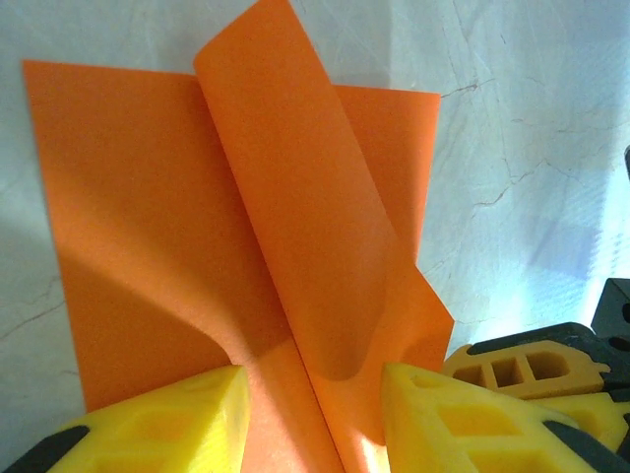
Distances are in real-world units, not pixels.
The vector from the spot at pixel (x=398, y=168) to the spot at pixel (x=99, y=353) has a length of 8.8 centimetres.
The vector from the spot at pixel (x=40, y=146) to the spot at pixel (x=172, y=62) has a length of 2.5 centimetres.
The vector from the spot at pixel (x=472, y=33) to the spot at pixel (x=409, y=79) has a length of 3.5 centimetres.
